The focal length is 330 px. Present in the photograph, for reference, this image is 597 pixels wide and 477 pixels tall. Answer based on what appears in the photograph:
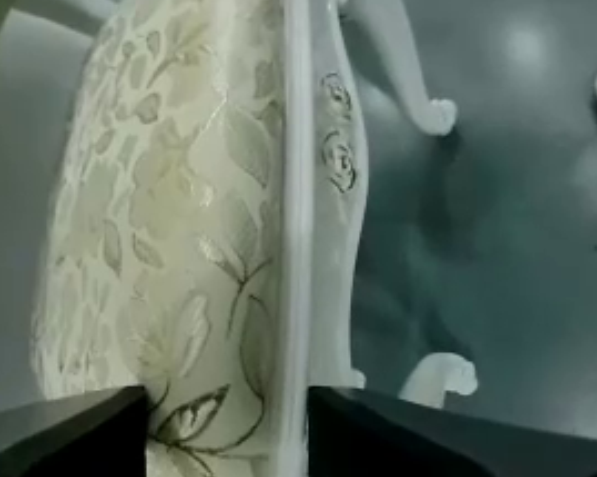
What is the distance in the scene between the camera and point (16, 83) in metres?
0.442

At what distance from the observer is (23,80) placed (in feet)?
1.485

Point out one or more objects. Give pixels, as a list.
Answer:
- stool (178, 151)

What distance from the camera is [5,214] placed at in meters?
0.424

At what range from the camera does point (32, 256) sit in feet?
1.506

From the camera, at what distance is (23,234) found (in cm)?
44.8

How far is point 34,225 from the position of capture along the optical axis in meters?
0.466

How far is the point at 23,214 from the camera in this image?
0.451 m
